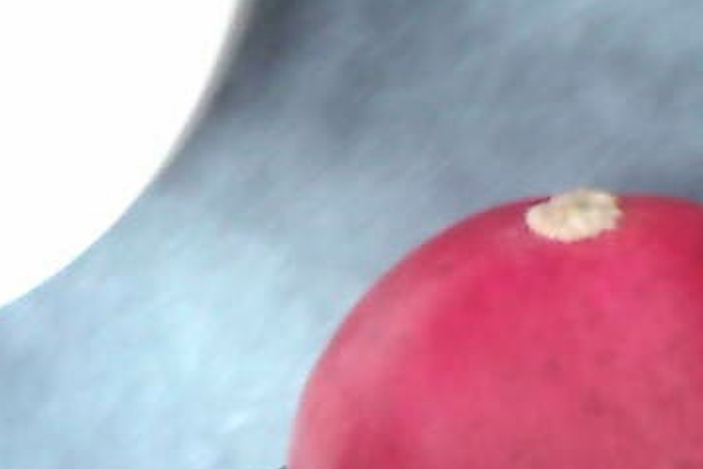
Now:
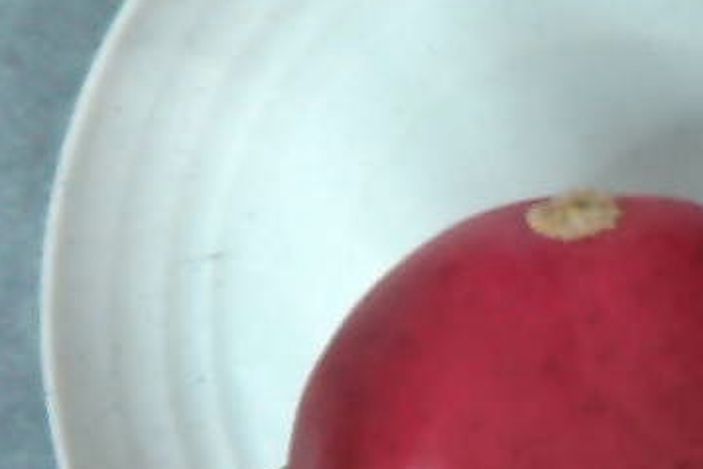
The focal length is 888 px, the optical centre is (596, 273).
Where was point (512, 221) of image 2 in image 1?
moved
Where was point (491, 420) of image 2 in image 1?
moved
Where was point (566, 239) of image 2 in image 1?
moved
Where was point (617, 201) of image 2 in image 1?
moved
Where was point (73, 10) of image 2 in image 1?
out of view
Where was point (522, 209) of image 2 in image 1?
moved
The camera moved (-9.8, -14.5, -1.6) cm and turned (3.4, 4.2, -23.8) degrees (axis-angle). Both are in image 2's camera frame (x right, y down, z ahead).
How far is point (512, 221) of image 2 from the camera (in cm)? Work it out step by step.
Same point in image 1: it moved, so can't triangulate
Depth ≈ 10.1 cm
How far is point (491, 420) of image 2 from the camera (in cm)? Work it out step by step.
Same point in image 1: it moved, so can't triangulate
Depth ≈ 8.4 cm
